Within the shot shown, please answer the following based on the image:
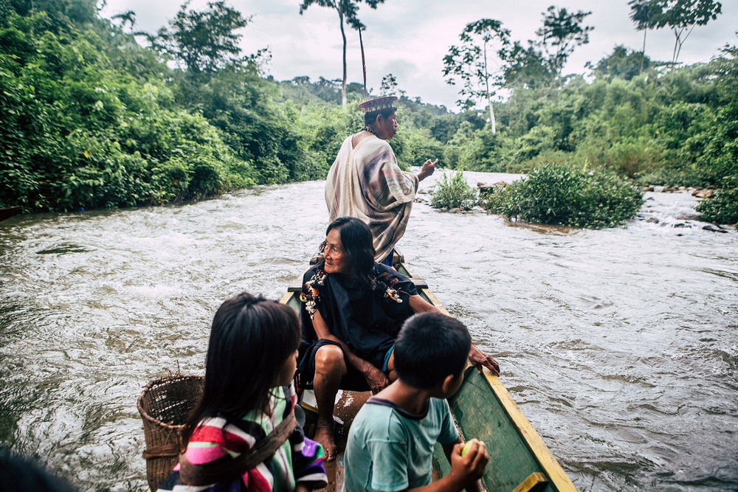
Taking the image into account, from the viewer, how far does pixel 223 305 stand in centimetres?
111

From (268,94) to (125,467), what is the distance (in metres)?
17.2

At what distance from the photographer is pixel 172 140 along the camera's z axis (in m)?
11.1

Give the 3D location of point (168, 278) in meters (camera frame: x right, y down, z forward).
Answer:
(-2.60, 0.42, 5.49)

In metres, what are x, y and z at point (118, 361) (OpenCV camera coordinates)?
(-2.03, 0.93, 3.42)

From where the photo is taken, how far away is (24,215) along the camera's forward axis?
7.51 meters

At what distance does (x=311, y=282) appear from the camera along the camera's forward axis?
2.13 m

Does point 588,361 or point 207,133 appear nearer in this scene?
point 588,361

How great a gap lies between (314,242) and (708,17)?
1126 inches

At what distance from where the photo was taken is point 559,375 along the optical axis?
3.42m

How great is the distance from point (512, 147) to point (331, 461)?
25848 mm

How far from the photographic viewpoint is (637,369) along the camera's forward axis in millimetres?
3494

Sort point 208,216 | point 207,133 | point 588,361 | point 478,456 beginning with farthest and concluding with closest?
1. point 207,133
2. point 208,216
3. point 588,361
4. point 478,456

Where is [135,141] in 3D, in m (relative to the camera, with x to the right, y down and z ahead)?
(-5.35, -2.38, 9.69)

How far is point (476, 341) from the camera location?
3990mm

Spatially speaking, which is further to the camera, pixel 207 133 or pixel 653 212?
pixel 207 133

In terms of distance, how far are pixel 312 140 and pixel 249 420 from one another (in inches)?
840

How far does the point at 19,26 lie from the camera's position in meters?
9.95

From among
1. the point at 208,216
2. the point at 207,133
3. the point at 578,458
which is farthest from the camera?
the point at 207,133

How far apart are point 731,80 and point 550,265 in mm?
17822

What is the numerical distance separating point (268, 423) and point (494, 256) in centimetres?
630

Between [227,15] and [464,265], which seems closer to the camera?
[464,265]

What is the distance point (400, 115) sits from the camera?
3756cm
